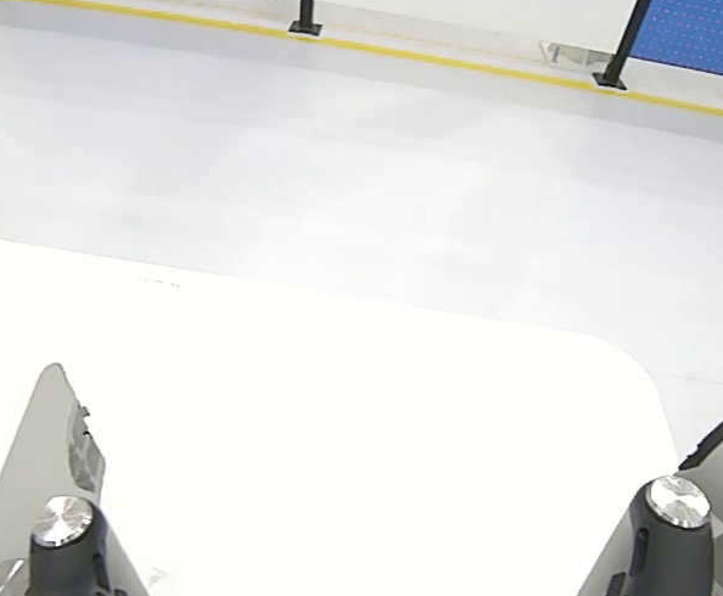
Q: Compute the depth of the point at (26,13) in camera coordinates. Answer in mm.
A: 2402 millimetres
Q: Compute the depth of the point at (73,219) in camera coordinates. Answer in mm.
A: 1526 millimetres
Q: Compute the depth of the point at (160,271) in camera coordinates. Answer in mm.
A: 440 millimetres
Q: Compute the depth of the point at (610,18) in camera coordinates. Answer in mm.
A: 2465 millimetres
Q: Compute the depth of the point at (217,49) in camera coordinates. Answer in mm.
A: 2339 millimetres
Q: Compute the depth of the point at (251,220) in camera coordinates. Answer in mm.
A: 1592 millimetres
